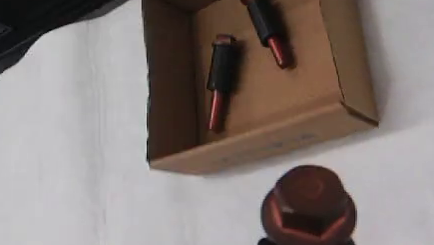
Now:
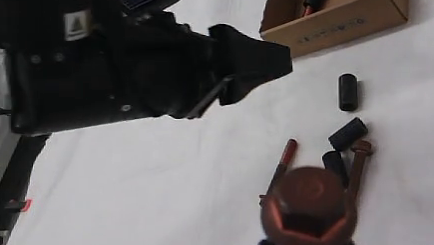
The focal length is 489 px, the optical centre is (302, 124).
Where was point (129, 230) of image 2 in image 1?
out of view
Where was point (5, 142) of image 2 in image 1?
out of view
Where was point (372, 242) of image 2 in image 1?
out of view
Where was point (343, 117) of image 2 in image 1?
out of view
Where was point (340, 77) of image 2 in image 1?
hidden
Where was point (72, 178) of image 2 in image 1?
out of view
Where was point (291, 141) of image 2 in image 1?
out of view
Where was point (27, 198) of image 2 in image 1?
out of view
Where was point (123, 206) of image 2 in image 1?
out of view
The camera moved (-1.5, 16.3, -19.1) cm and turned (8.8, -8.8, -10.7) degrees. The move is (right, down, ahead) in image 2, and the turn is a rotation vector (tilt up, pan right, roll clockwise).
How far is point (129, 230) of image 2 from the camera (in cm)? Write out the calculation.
In image 1: out of view, so can't triangulate
Estimated depth: about 59.9 cm
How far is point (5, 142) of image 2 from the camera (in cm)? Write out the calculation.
In image 1: out of view, so can't triangulate
Estimated depth: about 239.6 cm
